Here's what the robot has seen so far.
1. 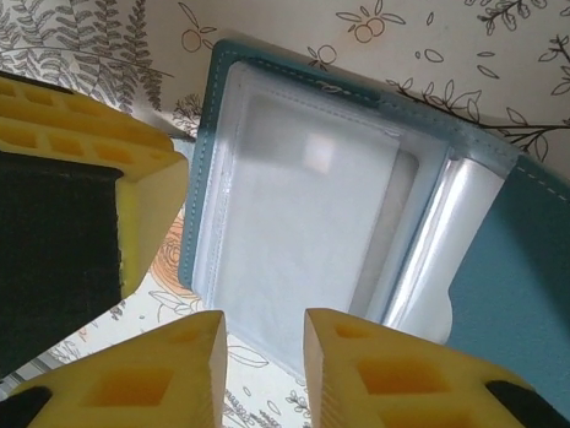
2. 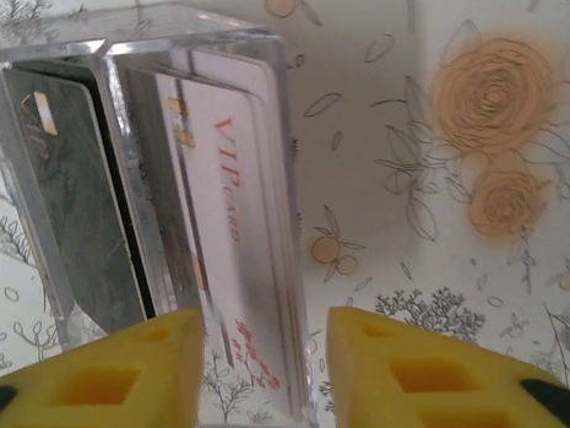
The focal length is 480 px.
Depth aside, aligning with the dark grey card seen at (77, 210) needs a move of 47 millimetres left and 6 millimetres up.
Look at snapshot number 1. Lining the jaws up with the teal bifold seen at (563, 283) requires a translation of 65 millimetres right and 1 millimetre up.
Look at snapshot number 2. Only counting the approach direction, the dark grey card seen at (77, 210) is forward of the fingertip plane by 34 millimetres.
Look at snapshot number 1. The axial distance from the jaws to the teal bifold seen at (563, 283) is 11 millimetres.
